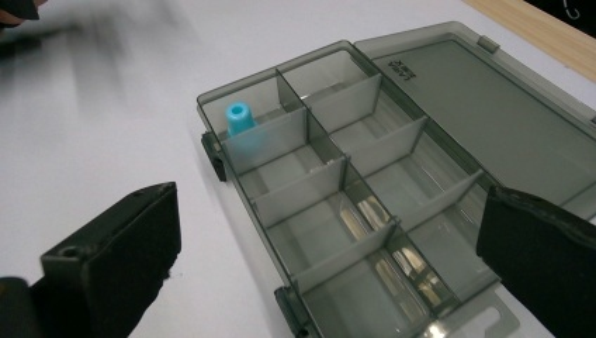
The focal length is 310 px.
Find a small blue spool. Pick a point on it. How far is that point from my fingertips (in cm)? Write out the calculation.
Where the fingertips would meet: at (321, 186), depth: about 11.2 cm
Small blue spool: at (239, 114), depth: about 21.3 cm
Forward = object depth - fingertip depth = 21.3 - 11.2 = 10.1 cm
Right of the fingertips: about -4.9 cm
Down from the fingertips: about -4.4 cm
Straight-line distance = sqrt(forward^2 + right^2 + down^2) = sqrt(10.1^2 + (-4.9)^2 + (-4.4)^2) = 12.1 cm
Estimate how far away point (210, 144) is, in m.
0.20
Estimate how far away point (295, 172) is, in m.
0.23
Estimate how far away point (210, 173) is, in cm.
23.5
